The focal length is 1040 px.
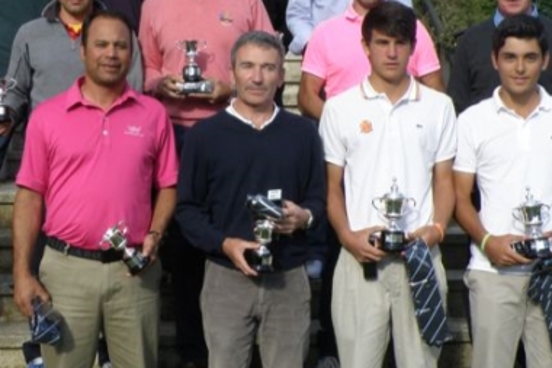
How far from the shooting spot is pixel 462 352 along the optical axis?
508 centimetres

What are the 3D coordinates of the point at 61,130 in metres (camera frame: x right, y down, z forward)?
(-0.79, -0.20, 3.84)

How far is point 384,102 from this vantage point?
4.05m

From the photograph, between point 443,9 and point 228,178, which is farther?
point 443,9

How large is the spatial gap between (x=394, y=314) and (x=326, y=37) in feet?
4.05

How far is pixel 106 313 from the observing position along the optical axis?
153 inches

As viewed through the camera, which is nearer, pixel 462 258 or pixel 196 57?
pixel 196 57

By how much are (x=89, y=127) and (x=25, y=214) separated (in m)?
0.40

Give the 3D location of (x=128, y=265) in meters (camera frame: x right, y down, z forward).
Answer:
(-0.54, 0.30, 3.81)

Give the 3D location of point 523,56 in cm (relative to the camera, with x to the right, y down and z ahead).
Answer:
(96, -50, 407)

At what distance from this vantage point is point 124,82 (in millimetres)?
3973

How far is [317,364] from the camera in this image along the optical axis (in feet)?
15.7

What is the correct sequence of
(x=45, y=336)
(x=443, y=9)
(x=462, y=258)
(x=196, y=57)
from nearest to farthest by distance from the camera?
(x=45, y=336), (x=196, y=57), (x=462, y=258), (x=443, y=9)

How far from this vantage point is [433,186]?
13.6 feet

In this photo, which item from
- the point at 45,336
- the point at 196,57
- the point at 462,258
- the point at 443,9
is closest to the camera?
the point at 45,336

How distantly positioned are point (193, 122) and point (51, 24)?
0.74m

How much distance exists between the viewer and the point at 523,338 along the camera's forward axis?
14.0 ft

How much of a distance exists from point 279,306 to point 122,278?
0.60m

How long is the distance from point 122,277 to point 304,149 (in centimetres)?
83

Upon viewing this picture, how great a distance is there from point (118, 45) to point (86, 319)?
40.0 inches

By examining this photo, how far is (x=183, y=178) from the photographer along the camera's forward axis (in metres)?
3.94

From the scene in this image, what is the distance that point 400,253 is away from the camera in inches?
158
